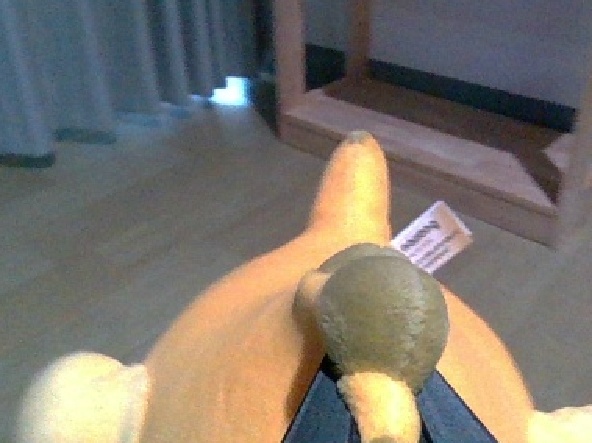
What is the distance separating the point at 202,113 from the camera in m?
1.490

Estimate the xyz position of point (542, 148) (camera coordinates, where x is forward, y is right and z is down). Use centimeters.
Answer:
(121.0, 48.8, -14.4)

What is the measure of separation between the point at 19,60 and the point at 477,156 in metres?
0.879

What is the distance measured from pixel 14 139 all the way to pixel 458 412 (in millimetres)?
1306

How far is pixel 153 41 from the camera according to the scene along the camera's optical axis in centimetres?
135.5

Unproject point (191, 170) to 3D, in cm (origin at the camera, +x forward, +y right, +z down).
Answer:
(126.1, -21.0, -10.3)

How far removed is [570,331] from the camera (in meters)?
0.849

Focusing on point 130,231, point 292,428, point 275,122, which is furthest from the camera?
point 275,122

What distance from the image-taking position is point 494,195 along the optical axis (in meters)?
1.082

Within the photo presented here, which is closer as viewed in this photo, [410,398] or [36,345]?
[410,398]

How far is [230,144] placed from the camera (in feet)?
4.456

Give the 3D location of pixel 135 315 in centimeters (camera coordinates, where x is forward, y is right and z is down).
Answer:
(90.3, -23.1, 13.6)

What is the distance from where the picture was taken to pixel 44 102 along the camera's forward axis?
1.277m

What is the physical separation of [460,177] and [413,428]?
1.086m

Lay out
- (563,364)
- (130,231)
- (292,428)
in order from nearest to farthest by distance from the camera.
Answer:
(292,428) → (563,364) → (130,231)

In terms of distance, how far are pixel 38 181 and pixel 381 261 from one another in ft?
4.169

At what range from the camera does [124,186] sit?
1213 mm

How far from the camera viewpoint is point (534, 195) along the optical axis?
1.045 m

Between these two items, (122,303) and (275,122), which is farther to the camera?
(275,122)

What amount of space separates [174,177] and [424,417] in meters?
1.193

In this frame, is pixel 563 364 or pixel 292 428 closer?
pixel 292 428

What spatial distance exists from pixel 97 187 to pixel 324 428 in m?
1.200

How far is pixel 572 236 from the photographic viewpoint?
1014mm
